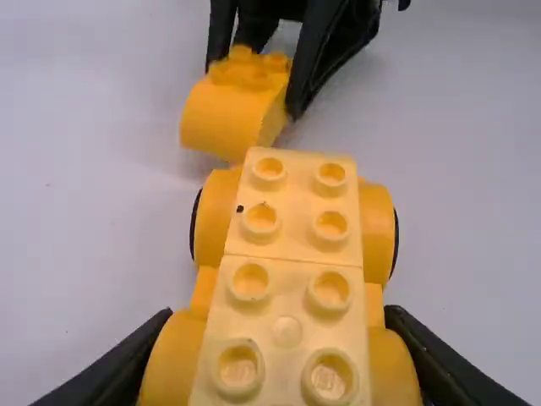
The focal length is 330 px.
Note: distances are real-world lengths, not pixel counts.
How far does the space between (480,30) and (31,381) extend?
32.5cm

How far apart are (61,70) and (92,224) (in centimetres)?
11.0

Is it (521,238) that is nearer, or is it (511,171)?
(521,238)

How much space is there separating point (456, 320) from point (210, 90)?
0.12 metres

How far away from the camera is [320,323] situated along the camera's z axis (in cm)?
6.5

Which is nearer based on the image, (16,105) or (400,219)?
(400,219)

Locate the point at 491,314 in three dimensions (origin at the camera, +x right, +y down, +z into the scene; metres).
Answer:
(0.073, 0.037, 0.112)

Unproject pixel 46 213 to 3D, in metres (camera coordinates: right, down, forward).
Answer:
(-0.087, 0.003, 0.123)

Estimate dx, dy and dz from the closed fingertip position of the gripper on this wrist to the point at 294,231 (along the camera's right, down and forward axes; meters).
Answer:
(0.003, -0.029, -0.017)

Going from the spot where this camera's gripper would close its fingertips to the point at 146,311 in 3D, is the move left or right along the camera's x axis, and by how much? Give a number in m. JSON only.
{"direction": "left", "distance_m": 0.042}

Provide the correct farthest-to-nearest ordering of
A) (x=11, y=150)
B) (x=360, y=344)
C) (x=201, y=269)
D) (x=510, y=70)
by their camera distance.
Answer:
(x=510, y=70) > (x=11, y=150) > (x=201, y=269) > (x=360, y=344)

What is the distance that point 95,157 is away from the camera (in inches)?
5.56

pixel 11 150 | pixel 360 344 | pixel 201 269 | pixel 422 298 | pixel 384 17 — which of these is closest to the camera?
pixel 360 344

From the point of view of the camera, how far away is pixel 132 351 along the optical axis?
68 millimetres

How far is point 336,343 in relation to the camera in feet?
0.20

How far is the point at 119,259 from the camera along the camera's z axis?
114 millimetres

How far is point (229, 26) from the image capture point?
140 mm

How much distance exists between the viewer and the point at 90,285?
4.23 inches

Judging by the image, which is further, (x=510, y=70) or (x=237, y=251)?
(x=510, y=70)

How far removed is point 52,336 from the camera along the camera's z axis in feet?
0.32

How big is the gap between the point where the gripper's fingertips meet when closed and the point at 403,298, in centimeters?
4.6

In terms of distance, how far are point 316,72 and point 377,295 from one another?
3.83 inches

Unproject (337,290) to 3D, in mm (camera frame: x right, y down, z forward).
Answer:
(13, 18, 70)

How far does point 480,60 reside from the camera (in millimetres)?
219

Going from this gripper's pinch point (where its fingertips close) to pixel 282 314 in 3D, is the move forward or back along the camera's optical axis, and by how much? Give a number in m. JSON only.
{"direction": "back", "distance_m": 0.029}

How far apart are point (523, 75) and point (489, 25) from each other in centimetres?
7.0
